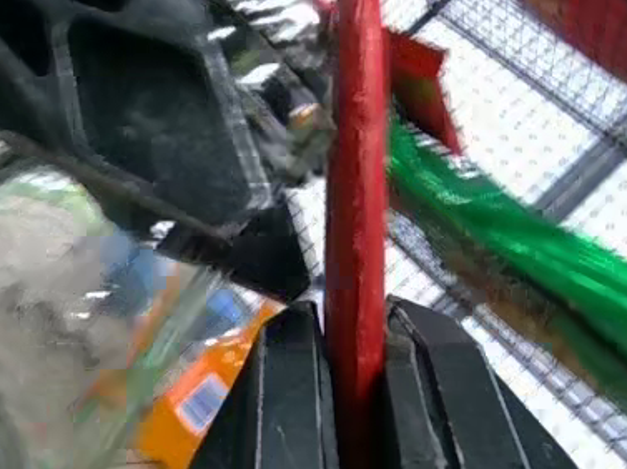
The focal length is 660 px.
### What depth does the camera see pixel (188, 137) at, in cm? Roughly is fine. Don't use digits.
seven centimetres

### Less than 11 centimetres from the camera: is that where pixel (311, 426) is?
yes

### What is the depth value of pixel (193, 40), in cm? Roughly is fine. Don't use digits.
seven centimetres

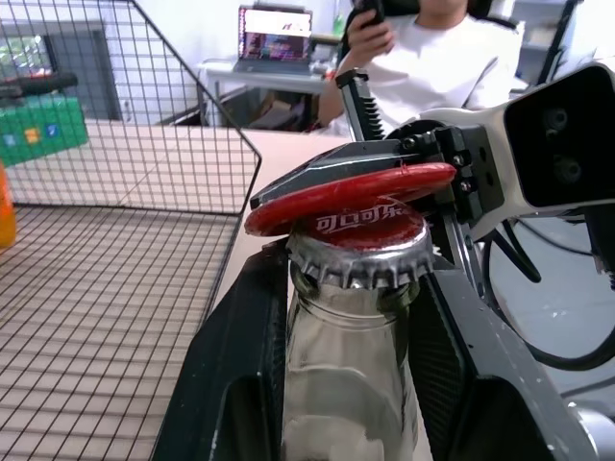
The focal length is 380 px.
### What depth does the camera see pixel (431, 171) at, in cm? Roughly is fine. Don't use digits.
eight centimetres

### Less than 30 centimetres from the camera: is that where pixel (19, 230) is?
no

### What is the depth value of pixel (251, 35), in cm? Roughly is fine. Don't use digits.
one hundred fifty-two centimetres

